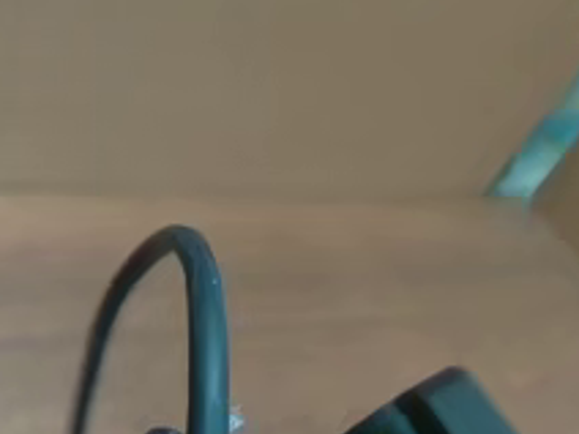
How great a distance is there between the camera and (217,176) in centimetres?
86.0

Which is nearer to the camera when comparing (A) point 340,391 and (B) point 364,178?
(A) point 340,391

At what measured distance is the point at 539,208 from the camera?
3.788ft

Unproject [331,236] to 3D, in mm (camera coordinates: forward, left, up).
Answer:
(907, -41, -18)

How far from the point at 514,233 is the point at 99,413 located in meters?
0.631

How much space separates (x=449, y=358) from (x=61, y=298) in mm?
368

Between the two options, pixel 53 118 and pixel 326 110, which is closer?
pixel 53 118

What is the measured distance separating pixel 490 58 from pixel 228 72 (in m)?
0.309

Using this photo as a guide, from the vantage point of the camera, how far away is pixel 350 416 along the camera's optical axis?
0.723m

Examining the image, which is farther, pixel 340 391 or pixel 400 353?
pixel 400 353

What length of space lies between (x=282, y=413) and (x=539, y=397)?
291 mm

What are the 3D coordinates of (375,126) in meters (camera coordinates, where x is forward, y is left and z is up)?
(0.923, -0.087, 0.094)

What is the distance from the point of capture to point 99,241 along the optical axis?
2.446 ft

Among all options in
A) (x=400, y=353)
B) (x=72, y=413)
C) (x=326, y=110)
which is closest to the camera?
(x=72, y=413)

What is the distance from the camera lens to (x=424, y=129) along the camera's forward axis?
38.02 inches

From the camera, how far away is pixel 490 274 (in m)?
0.989

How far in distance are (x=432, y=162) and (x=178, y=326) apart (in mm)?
421

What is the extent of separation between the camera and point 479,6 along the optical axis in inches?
34.11

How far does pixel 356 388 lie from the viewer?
2.467 feet

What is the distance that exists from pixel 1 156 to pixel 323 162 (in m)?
0.342

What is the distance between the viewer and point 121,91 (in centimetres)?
72.8

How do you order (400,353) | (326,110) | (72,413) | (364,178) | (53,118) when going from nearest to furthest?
1. (72,413)
2. (53,118)
3. (400,353)
4. (326,110)
5. (364,178)

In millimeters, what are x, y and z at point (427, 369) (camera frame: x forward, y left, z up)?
(813, -121, -135)
